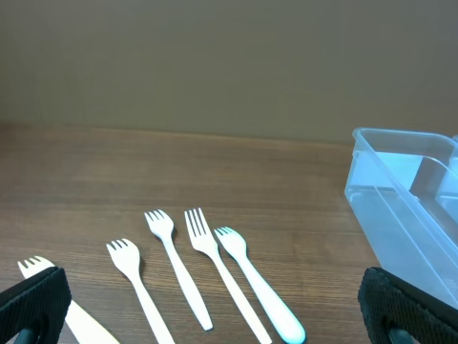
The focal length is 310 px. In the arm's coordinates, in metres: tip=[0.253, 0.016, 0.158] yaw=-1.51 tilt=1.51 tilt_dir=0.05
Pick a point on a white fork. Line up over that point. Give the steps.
White fork: at (202, 240)
Going straight down, the gripper lands: below the picture
Error right in the picture ~ -0.005 m
Error up in the picture ~ 0.202 m
Picture right, in the arm's axes = (cos(yaw), sin(yaw)) = (cos(-1.51), sin(-1.51)) = (0.061, -0.998)
Picture up, in the arm's axes = (-sin(yaw), cos(yaw)) = (0.998, 0.061)
Move = error right * picture right + error up * picture up = -0.005 * (0.061, -0.998) + 0.202 * (0.998, 0.061) = (0.201, 0.017) m
Goal = tip + move = (0.253, 0.016) + (0.201, 0.017) = (0.454, 0.033) m
Length of the move = sqrt(0.201**2 + 0.017**2) = 0.202 m
Lined up to begin with (within 0.02 m)? 0.202 >= 0.02, so no
